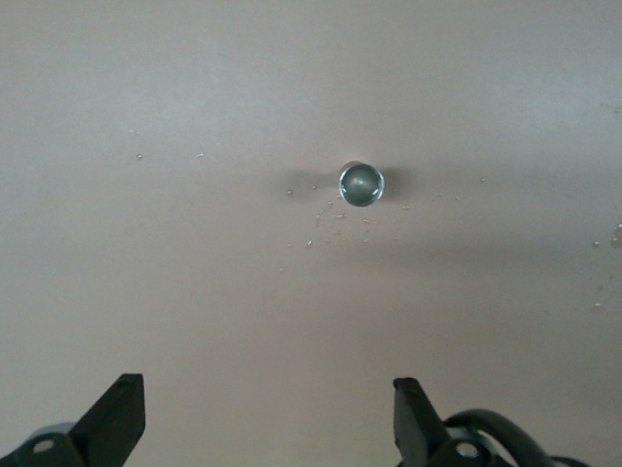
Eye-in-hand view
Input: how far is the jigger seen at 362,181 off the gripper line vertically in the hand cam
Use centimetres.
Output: 9.7 centimeters up
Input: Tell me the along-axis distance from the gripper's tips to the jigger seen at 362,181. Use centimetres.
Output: approx. 31.4 centimeters
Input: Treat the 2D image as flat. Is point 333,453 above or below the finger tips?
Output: below
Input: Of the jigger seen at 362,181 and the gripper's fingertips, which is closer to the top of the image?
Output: the jigger seen at 362,181
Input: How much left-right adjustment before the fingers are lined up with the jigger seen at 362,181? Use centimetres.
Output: 8.1 centimeters to the right
